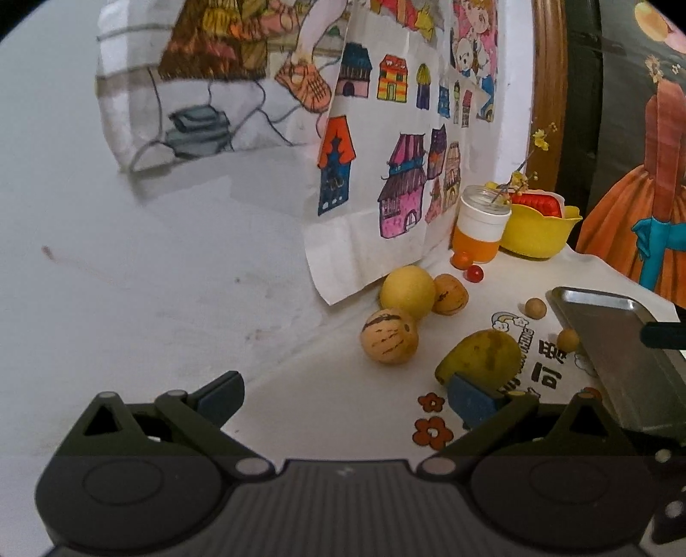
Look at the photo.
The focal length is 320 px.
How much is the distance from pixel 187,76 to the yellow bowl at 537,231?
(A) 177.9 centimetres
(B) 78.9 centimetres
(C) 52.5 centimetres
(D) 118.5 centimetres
(C)
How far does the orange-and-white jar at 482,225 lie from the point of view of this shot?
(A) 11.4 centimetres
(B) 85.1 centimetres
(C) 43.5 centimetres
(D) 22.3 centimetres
(C)
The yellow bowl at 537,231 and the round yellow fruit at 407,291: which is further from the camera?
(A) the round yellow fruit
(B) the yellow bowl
(B)
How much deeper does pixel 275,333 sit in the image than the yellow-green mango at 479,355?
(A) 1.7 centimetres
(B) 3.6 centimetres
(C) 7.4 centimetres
(B)
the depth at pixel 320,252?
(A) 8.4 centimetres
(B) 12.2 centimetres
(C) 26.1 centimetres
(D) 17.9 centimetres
(C)
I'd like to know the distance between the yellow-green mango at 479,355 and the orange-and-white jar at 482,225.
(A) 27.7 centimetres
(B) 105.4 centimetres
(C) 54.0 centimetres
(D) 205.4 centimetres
(A)
